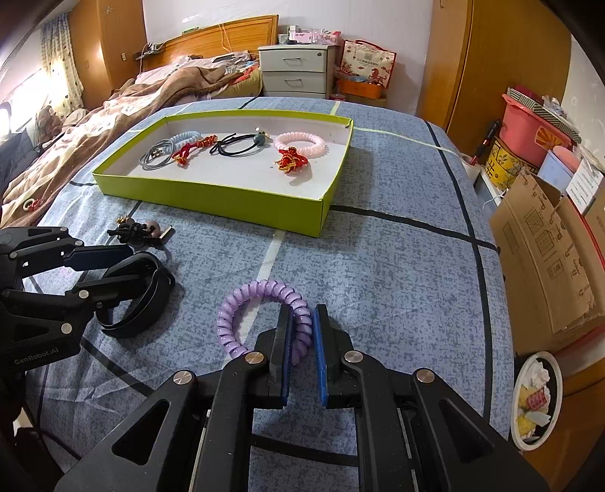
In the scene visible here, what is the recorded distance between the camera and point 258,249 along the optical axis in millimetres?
155

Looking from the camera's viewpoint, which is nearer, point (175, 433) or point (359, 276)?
point (175, 433)

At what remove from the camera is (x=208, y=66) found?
1063 millimetres

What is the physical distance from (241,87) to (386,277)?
130.5 cm

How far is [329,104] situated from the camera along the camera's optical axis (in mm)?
327

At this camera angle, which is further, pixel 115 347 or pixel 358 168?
pixel 358 168

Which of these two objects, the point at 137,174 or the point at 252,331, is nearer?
the point at 252,331

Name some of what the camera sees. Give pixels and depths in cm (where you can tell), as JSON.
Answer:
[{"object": "purple coil hair tie", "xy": [256, 295]}, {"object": "pink bead", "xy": [140, 231], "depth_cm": 13.8}, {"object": "black band", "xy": [151, 299]}, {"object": "pink bin", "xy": [529, 125]}, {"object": "brown blanket", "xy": [114, 113]}, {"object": "white bowl", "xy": [536, 397]}]

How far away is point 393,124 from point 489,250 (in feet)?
0.763

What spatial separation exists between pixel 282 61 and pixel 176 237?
1.334 metres

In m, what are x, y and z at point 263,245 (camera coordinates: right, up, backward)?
(-0.025, 0.006, -0.156)

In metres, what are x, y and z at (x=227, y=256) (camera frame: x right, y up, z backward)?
(-0.050, -0.002, -0.151)

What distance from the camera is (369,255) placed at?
14.9 cm

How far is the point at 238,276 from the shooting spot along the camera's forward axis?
14.2 centimetres

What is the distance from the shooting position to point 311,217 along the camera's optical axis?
0.476 ft

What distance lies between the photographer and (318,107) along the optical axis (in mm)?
314

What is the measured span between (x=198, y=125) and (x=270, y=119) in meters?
0.112

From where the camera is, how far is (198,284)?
13.9 cm
